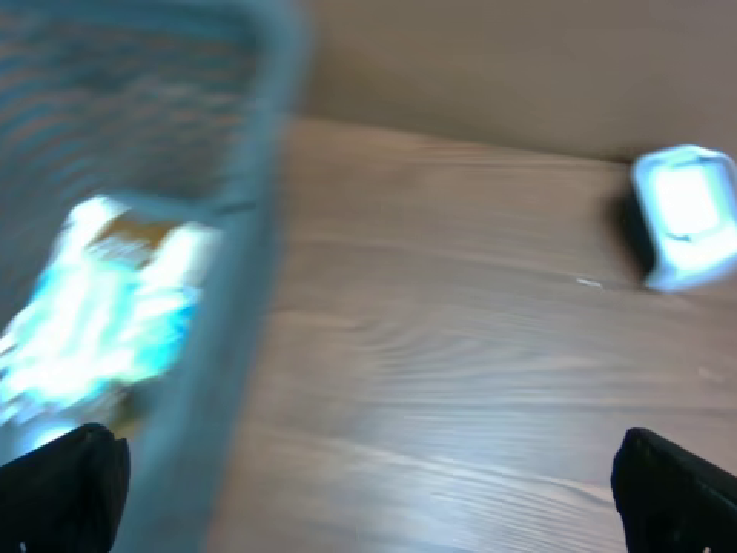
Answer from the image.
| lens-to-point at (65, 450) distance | 79 mm |
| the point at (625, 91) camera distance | 525 mm |
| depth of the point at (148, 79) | 387 mm |
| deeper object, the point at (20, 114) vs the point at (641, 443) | the point at (20, 114) |
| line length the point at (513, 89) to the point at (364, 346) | 325 mm |
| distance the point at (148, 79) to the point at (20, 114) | 131 mm |
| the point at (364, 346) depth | 508 mm |
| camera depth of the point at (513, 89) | 554 mm |
